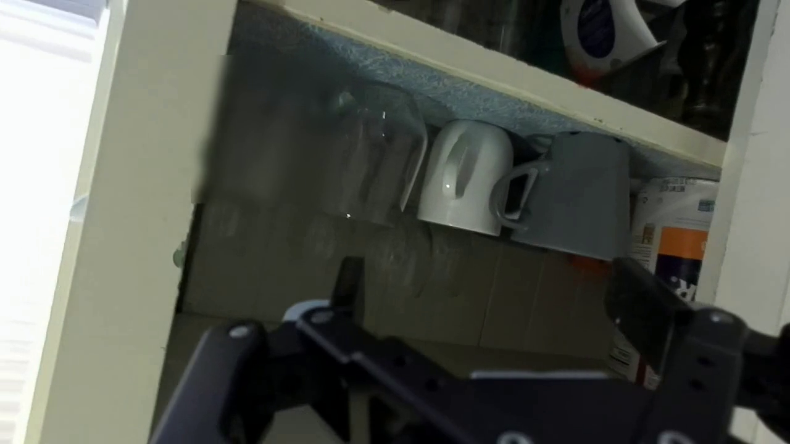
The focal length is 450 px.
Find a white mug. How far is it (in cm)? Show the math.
Location: (466, 176)
Edges: (457, 227), (480, 122)
Apparent size = √((480 - 457)² + (227 - 122)²) = 107 px
Real size ≈ 9.9 cm
Distance = focal length · real size / apparent size = 450 · 9.9 / 107 = 41.6 cm
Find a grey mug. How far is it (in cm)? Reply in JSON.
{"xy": [577, 194], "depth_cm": 37.5}
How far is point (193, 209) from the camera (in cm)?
23.6
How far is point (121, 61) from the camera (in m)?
0.216
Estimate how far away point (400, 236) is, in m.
0.605
